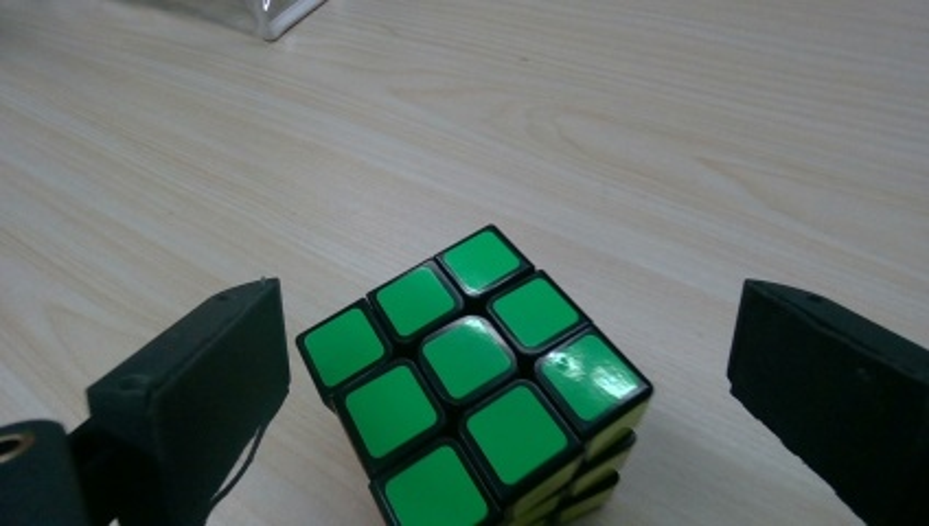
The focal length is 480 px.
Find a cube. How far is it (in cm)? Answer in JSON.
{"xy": [472, 371], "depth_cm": 9.8}
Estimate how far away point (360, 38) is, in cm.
29.5
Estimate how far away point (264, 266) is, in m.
0.191
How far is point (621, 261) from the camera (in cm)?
18.2
